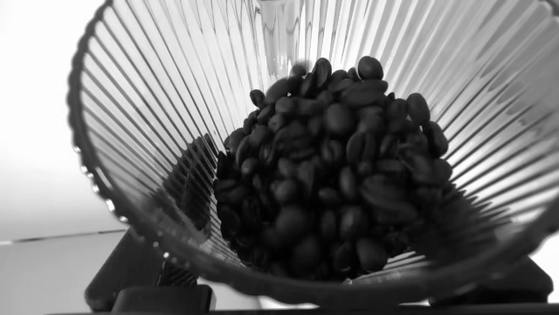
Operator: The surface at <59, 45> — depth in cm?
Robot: 26.0
